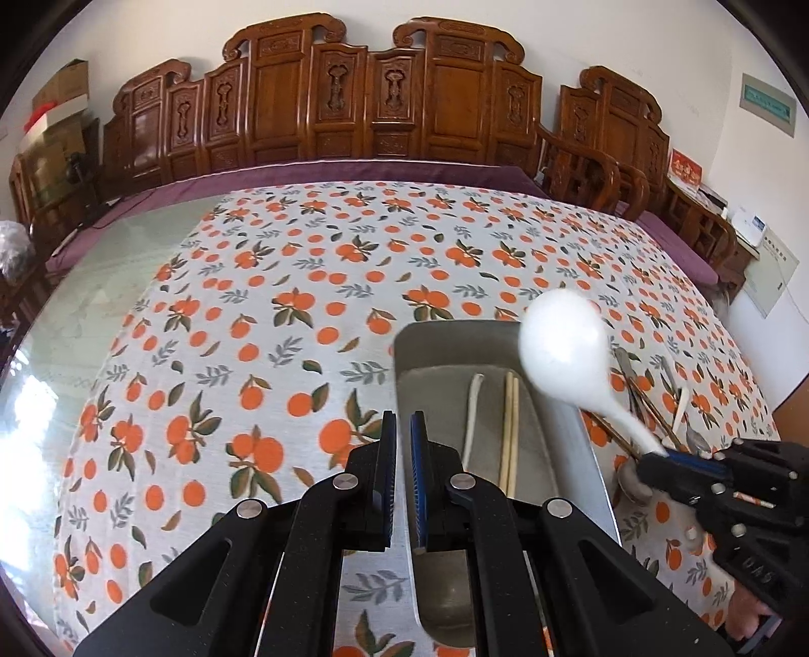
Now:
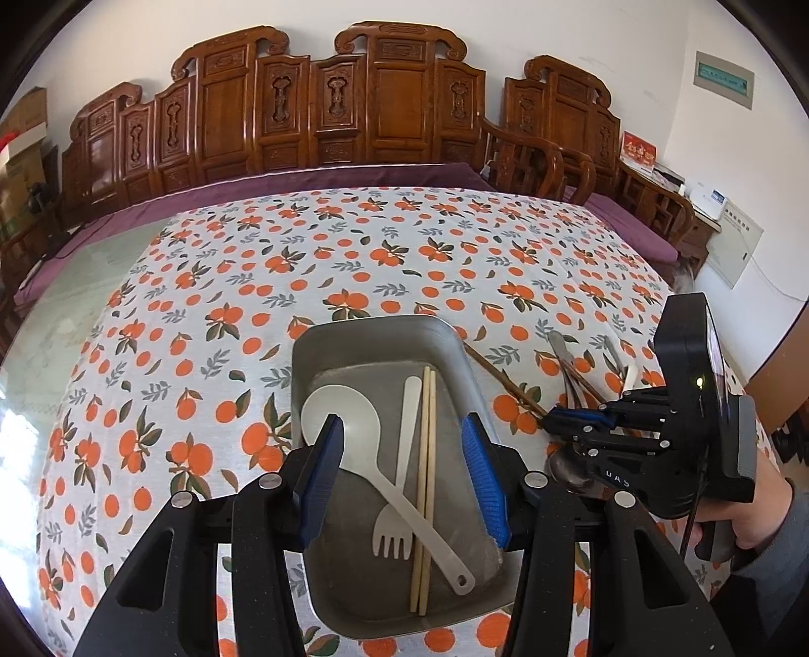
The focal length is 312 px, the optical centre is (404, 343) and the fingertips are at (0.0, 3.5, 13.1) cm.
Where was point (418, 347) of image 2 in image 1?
[505, 353]
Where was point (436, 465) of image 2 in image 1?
[517, 471]
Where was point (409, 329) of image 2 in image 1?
[499, 334]
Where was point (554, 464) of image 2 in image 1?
[623, 477]
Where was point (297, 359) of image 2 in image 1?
[397, 357]
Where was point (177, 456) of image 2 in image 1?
[239, 449]
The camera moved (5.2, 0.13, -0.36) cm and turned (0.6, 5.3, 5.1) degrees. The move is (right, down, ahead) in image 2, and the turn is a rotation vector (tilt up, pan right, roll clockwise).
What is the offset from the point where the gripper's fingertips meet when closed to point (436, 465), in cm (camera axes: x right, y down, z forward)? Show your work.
Same point in image 1: (517, 471)
Lens distortion: too large to triangulate
Depth by eye ≈ 21.5 cm
Right of the camera ≈ 2.3 cm
Down from the camera ≈ 8.9 cm
From the fingertips = (right, down, depth) - fingertips = (2.3, 8.9, 21.5) - (0.0, 3.5, 13.1) = (2.3, 5.4, 8.4) cm
Between the fingers? no
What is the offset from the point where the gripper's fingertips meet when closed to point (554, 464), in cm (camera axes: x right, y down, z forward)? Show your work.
Same point in image 1: (623, 477)
Lens distortion: too large to triangulate
Depth by eye ≈ 21.1 cm
Right of the camera ≈ 11.9 cm
Down from the camera ≈ 9.5 cm
From the fingertips = (right, down, depth) - fingertips = (11.9, 9.5, 21.1) - (0.0, 3.5, 13.1) = (11.9, 6.0, 8.0) cm
Between the fingers? no
